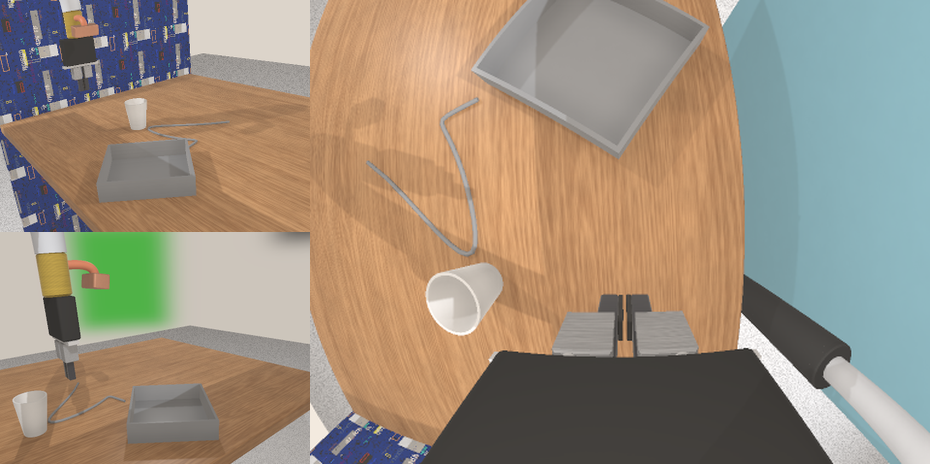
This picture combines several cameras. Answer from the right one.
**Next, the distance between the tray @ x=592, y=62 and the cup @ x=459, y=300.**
31.6 cm

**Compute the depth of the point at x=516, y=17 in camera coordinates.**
22.9 cm

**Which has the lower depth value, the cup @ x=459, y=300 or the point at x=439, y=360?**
The cup @ x=459, y=300

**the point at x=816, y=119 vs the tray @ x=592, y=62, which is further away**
The point at x=816, y=119

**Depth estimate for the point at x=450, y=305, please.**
26.1 cm

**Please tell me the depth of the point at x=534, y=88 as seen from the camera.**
27.9 cm

